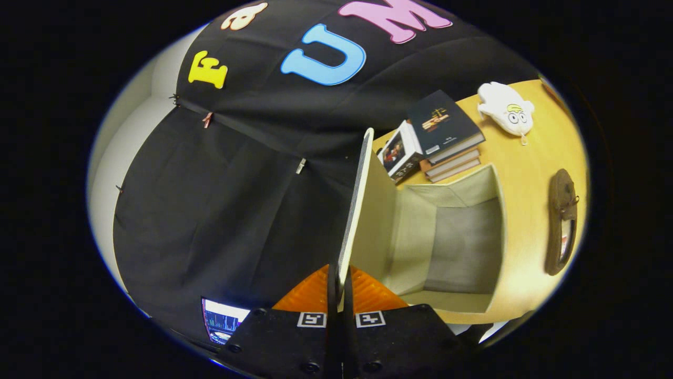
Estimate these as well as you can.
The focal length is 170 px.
Of the smaller book @ x=398, y=153 and pixel x=197, y=162, which lies nearer to the camera? -> smaller book @ x=398, y=153
Of pixel x=278, y=177 and pixel x=448, y=109, which lies nearer to the camera? -> pixel x=448, y=109
Of pixel x=450, y=151 and pixel x=215, y=120, which lies nearer to the camera? -> pixel x=450, y=151
20 centimeters: is pixel x=420, y=149 farther than that from the camera? Reply YES or NO. -> YES
Estimate the real-world distance between pixel x=420, y=149 and the smaller book @ x=398, y=153. Give it in centimeters. A rough figure will do. Just the number. -> 11
Could you estimate how far pixel x=458, y=170 is from the camera (centimeters)? A rough figure will do. Just the number. -> 40
